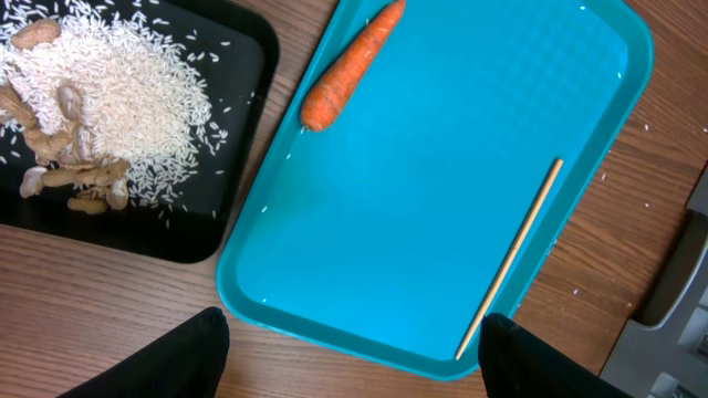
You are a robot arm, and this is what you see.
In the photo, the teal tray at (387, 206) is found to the right of the gripper.
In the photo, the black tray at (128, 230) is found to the left of the gripper.
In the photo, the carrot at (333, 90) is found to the left of the gripper.
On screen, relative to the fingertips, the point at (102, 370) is lower.
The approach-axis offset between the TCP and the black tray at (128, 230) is 17.1 centimeters.
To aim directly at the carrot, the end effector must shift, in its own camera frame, up.
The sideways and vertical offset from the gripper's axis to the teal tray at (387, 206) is 3.1 centimeters to the right and 8.2 centimeters down.
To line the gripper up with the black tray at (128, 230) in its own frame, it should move 17.8 centimeters to the left and 7.3 centimeters down.
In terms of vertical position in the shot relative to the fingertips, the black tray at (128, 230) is further up.
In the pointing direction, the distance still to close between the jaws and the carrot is 21.5 centimeters.
